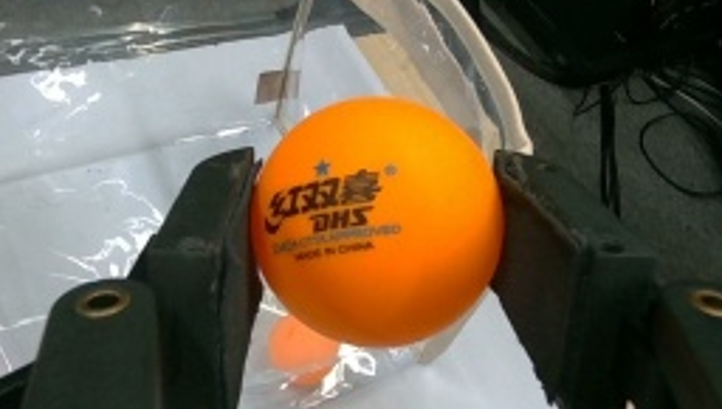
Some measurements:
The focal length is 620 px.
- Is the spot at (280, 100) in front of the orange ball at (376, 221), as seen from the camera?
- no
